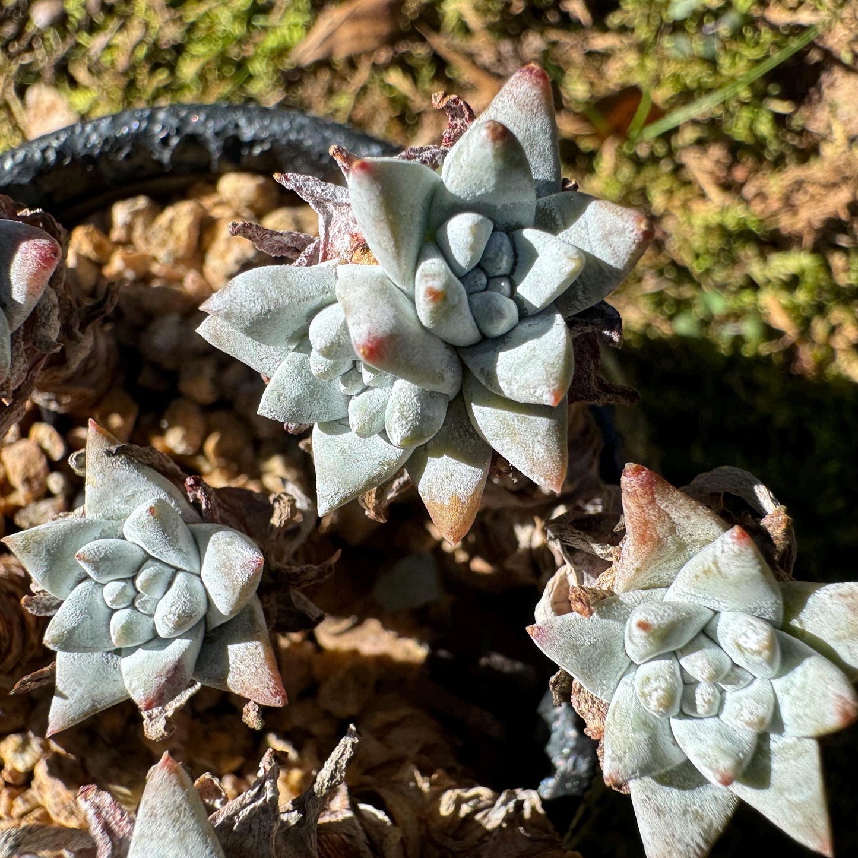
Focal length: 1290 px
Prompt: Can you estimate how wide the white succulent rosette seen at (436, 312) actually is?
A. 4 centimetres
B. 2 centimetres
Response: A

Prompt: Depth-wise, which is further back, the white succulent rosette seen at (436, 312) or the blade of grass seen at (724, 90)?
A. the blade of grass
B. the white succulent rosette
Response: A

